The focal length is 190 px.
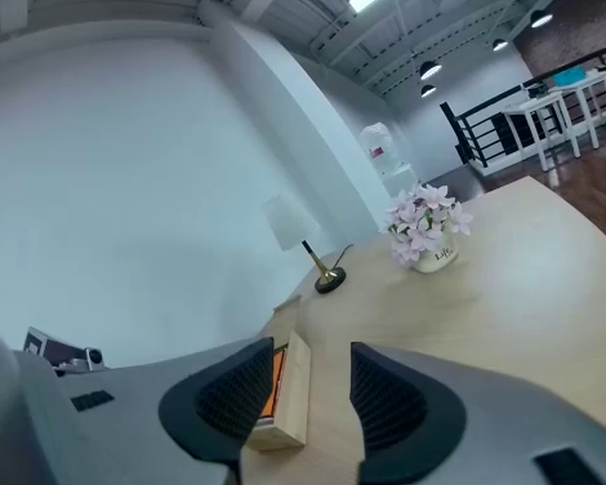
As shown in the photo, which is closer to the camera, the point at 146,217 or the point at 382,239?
the point at 146,217

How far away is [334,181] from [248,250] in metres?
0.684

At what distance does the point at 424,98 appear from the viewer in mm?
3728

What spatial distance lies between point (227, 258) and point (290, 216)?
325 millimetres

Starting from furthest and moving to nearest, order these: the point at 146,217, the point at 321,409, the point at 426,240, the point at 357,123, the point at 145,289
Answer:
the point at 357,123 > the point at 146,217 > the point at 145,289 > the point at 426,240 > the point at 321,409

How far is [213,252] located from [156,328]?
336 millimetres

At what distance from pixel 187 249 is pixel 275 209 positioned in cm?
35.7

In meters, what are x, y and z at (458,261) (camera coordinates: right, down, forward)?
(0.371, 0.044, 0.387)

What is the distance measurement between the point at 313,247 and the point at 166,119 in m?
0.994

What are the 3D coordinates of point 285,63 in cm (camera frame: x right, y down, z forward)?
(-14.2, -130.8, 113.4)

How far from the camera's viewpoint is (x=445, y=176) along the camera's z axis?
11.244 feet

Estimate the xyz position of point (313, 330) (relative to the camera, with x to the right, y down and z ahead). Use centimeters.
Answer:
(3.0, 25.3, 52.8)

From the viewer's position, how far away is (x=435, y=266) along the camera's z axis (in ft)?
1.337

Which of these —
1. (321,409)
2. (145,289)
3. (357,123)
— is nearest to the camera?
(321,409)

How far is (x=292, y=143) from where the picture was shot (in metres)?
1.173

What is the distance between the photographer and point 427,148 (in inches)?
159.68

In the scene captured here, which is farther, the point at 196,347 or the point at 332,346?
the point at 196,347

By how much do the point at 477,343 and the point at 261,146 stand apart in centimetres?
123.4

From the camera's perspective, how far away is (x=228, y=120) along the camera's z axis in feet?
3.191

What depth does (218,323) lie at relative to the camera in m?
0.644

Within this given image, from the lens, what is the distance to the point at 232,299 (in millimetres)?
708

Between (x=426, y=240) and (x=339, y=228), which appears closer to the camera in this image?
(x=426, y=240)

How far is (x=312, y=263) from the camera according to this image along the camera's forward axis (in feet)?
3.428
